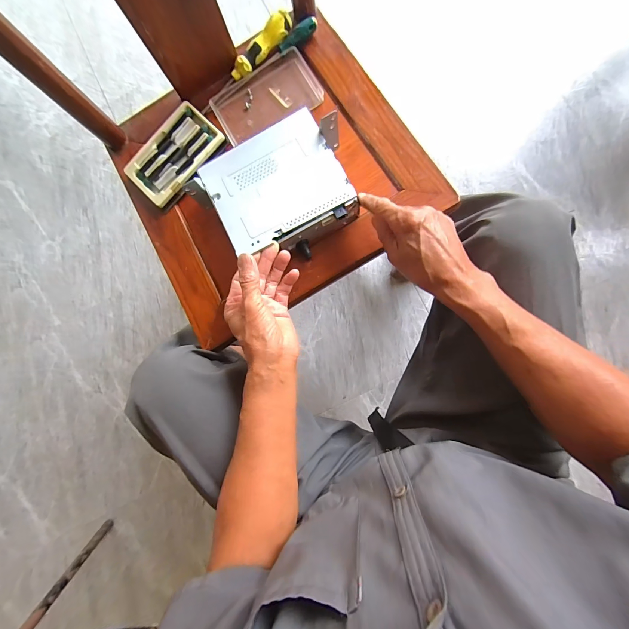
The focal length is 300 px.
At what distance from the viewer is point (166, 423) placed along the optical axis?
36.2 centimetres

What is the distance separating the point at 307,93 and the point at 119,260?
78.4 cm

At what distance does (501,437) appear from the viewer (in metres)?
0.395

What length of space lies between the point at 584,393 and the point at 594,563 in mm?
141

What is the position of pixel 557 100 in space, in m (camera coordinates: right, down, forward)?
(0.654, -0.574, 0.803)

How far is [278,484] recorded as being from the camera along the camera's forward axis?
33.6 cm

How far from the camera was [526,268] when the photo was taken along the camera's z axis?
33.2cm

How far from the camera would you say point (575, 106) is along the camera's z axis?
2.622 feet

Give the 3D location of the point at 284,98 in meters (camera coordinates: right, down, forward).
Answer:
(-0.048, -0.339, 0.469)

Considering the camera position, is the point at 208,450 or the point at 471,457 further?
the point at 208,450

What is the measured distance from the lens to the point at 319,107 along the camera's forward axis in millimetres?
463

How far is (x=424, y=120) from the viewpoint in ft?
2.788

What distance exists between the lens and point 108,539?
84.6 centimetres

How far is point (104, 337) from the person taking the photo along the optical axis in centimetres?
92.2

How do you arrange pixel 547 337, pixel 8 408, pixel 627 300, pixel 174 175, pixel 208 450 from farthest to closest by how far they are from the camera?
pixel 8 408
pixel 627 300
pixel 174 175
pixel 208 450
pixel 547 337

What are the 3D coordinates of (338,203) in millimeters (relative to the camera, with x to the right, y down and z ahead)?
(32, -145, 390)

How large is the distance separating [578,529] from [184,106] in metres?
0.656

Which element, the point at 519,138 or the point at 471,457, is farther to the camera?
the point at 519,138

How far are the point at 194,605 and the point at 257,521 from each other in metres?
0.080

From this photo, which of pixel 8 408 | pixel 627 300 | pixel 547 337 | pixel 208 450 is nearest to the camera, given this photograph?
pixel 547 337

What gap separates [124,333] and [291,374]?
788 millimetres

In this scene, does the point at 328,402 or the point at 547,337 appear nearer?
the point at 547,337

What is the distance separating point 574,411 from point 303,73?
56.3 centimetres
